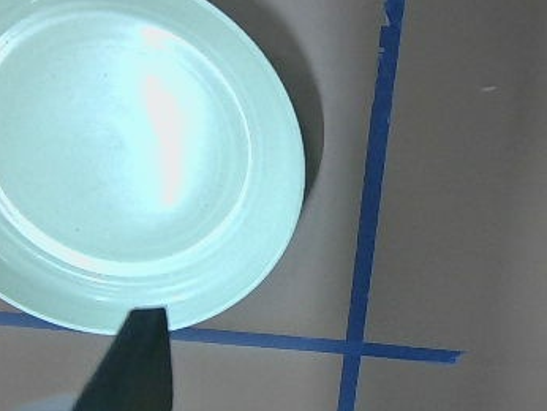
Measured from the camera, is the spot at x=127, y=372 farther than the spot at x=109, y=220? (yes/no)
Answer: No
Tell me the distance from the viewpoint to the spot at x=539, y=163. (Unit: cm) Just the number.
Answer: 36.5
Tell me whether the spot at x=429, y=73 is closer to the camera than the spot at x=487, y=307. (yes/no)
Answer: Yes
